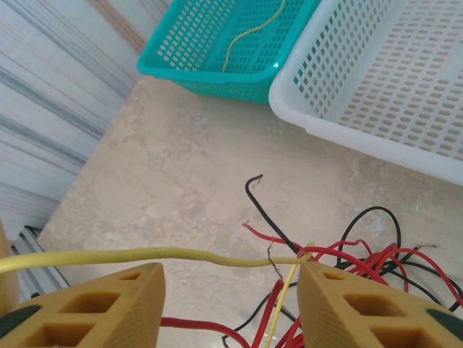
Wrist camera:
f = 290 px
Prompt: Using the camera on the wrist, should the hand be nudged up or down to point right at the white basket at (370, 77)?
Response: Should be up.

Prompt: Would you say the white basket at (370, 77) is left or right of the gripper?
Response: Hmm, right.

